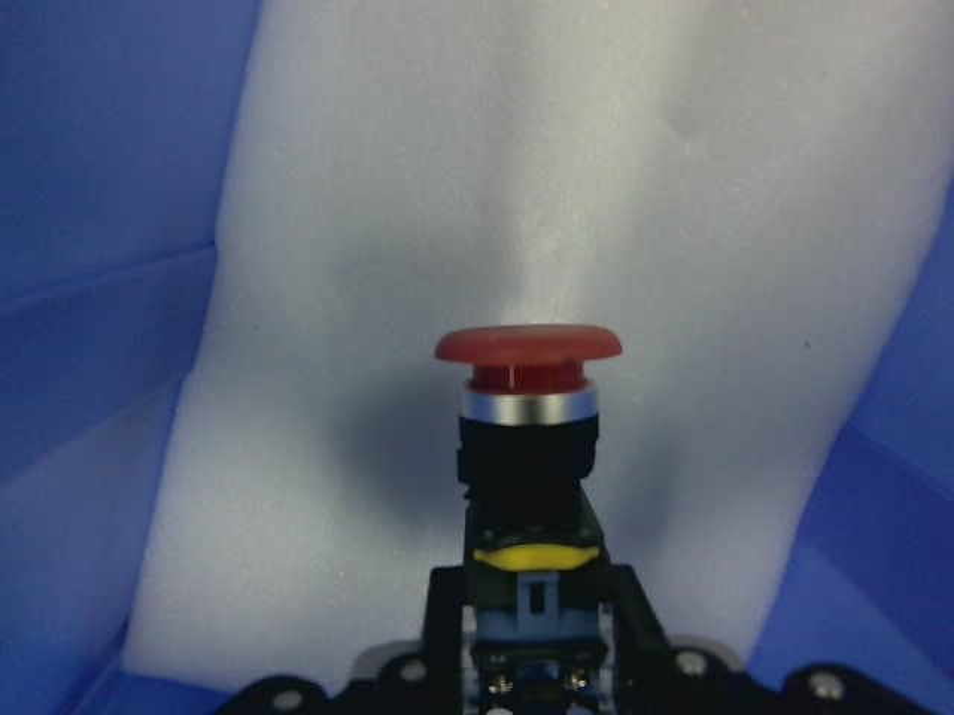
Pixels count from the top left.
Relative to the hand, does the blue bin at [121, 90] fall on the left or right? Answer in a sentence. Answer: It's left for the blue bin.
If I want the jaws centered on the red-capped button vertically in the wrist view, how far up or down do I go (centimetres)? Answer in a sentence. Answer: Shift 6 centimeters up to line up.
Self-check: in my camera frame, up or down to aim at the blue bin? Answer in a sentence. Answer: Move up in the image.
